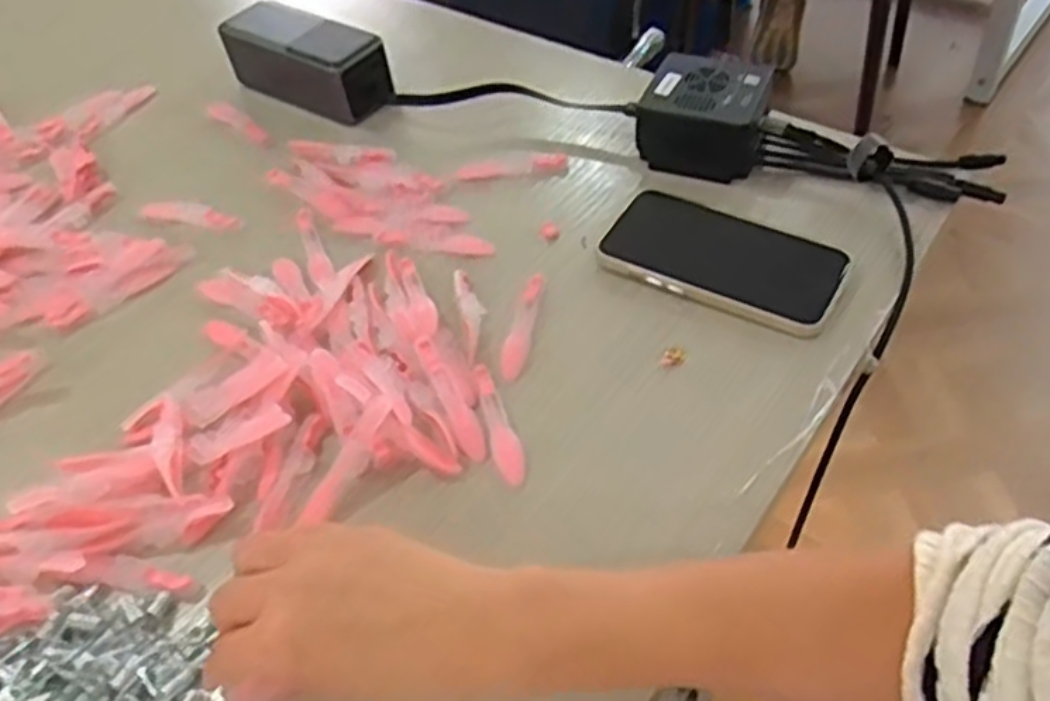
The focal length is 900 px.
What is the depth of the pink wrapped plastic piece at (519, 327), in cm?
51.7
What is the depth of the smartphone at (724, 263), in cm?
54.7
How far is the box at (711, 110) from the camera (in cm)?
61.1
